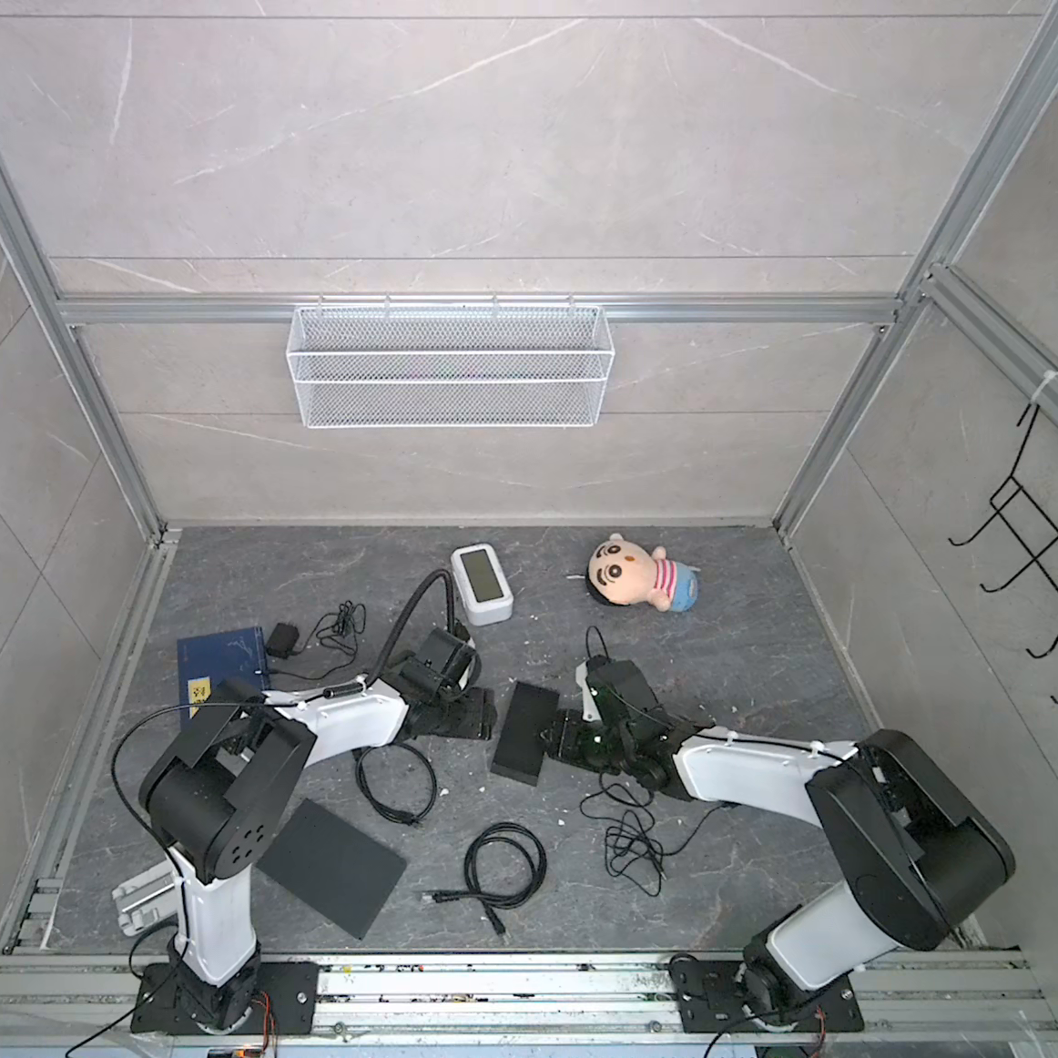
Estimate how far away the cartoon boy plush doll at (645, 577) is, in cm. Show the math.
True span ≈ 18.1 cm
Opposite edges: (589, 561), (701, 593)
Apparent span = sqrt((701 - 589)^2 + (593 - 561)^2) = 116 px
Focal length ≈ 660 px
Distance = focal length * true span / apparent span = 660 * 18.1 / 116 = 103.0 cm
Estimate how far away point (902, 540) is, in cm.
98.7
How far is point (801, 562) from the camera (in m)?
1.250
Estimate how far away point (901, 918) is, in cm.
46.2
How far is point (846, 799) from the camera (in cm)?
47.2
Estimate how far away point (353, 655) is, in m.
1.051
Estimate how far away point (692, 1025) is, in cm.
73.4
